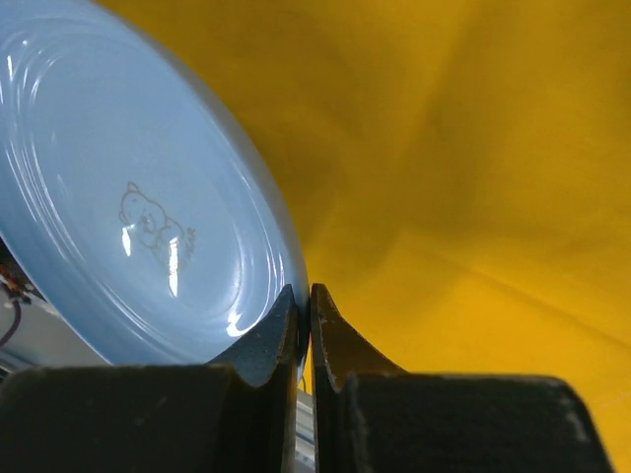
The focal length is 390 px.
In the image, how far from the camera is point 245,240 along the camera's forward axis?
159 millimetres

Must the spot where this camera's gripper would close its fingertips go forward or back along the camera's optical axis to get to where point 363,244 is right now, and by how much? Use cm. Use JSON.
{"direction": "forward", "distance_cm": 3.7}

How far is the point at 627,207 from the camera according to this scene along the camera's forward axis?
0.415 feet

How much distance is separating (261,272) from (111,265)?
0.103m

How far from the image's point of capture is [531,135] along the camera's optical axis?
125 mm

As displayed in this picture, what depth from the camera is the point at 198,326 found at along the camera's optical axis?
0.645ft

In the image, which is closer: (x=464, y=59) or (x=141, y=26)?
(x=464, y=59)

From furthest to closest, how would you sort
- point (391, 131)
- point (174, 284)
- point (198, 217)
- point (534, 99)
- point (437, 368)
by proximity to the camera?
point (437, 368), point (174, 284), point (198, 217), point (391, 131), point (534, 99)

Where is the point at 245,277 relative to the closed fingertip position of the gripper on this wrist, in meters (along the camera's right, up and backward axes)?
(-0.026, 0.004, -0.018)

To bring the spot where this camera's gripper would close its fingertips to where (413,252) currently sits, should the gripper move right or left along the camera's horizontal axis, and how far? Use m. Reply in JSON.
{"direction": "right", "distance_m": 0.048}

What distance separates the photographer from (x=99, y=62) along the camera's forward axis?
0.485ft

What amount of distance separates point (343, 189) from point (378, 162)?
0.022 metres

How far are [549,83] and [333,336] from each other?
9.9 centimetres

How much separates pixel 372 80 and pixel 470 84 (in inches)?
1.31

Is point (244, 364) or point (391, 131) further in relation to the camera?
point (391, 131)

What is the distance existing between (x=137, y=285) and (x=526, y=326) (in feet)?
0.645

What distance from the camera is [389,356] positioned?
233mm

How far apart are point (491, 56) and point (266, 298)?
118 millimetres

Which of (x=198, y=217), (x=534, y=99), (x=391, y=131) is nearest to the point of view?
(x=534, y=99)

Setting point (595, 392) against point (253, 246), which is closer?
point (253, 246)

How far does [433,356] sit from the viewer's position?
0.216 meters

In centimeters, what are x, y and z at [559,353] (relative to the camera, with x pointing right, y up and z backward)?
(11.3, -5.2, -17.6)

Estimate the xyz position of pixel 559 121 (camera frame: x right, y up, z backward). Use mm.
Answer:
(77, 37, -120)

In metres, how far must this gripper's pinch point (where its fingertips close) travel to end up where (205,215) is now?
0.055

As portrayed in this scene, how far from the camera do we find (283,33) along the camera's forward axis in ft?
0.458

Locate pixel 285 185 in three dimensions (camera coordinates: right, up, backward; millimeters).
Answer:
(-14, 26, -184)

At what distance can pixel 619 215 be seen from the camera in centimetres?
12.9
